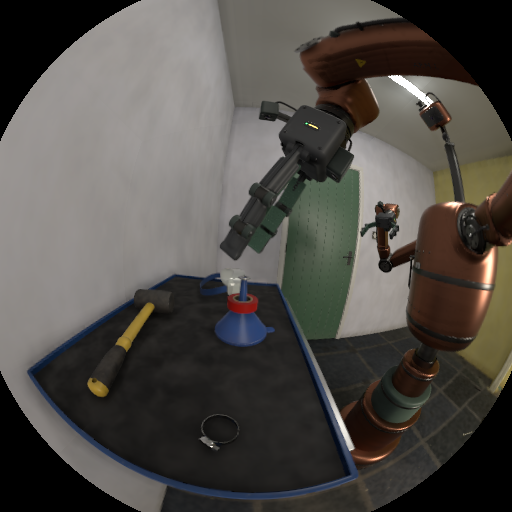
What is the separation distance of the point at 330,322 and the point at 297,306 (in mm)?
493

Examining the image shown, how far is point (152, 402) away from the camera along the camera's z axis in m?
0.13

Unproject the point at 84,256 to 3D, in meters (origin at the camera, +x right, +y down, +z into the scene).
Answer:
(-0.349, 0.001, 0.217)

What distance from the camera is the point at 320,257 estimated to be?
161.5cm

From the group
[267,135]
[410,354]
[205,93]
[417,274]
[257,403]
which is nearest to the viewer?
[257,403]

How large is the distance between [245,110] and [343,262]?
1.98 meters

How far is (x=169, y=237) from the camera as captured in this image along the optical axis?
0.62 metres

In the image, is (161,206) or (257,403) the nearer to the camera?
(257,403)

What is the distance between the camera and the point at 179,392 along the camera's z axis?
0.16 metres

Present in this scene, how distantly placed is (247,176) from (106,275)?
1473mm

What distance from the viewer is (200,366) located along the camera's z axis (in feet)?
0.74

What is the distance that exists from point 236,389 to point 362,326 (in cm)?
222.1

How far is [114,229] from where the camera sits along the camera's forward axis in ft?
1.01

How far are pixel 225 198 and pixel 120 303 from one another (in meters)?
1.36

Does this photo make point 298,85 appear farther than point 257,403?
Yes

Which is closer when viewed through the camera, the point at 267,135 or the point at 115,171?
the point at 115,171

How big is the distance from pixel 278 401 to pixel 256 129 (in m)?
1.96

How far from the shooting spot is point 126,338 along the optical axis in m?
0.21

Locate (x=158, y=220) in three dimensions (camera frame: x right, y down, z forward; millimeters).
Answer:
(-345, -126, 522)

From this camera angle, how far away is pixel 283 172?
6.02 inches

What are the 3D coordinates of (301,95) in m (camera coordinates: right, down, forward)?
(0.442, -1.561, 1.073)

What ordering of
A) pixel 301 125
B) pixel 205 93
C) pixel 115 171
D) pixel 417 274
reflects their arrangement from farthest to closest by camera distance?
pixel 205 93 > pixel 417 274 > pixel 115 171 > pixel 301 125

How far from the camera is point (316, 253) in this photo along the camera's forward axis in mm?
1609
